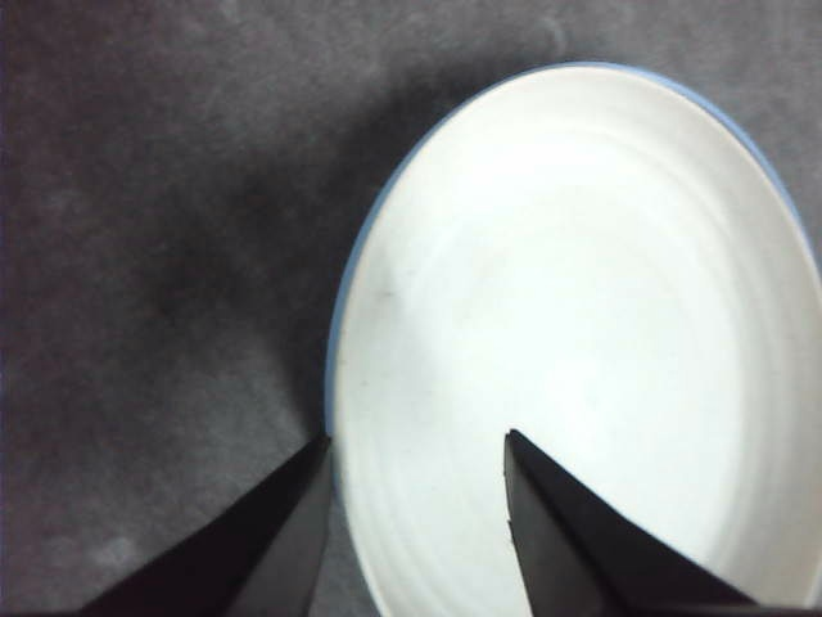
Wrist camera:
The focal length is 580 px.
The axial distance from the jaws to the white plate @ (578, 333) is 8.3 cm.
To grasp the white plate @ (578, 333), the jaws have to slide right.
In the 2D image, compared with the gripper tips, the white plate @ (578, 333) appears higher.
